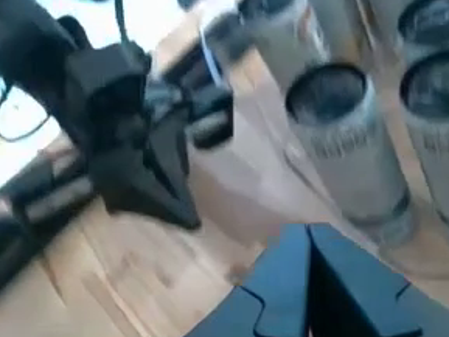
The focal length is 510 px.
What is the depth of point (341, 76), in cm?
31.3
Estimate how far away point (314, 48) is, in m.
0.41
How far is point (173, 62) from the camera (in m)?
0.70
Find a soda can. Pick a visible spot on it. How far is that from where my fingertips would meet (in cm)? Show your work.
Where the fingertips would meet: at (314, 242), depth ≈ 10.9 cm
Soda can: at (277, 13), depth ≈ 39.1 cm
Ahead = object depth - fingertip depth = 39.1 - 10.9 = 28.2 cm
Right of the fingertips ≈ -0.1 cm
Down from the fingertips ≈ -12.9 cm
Straight-line distance = √(ahead² + right² + down²) = √(28.2² + (-0.1)² + (-12.9)²) = 31.0 cm
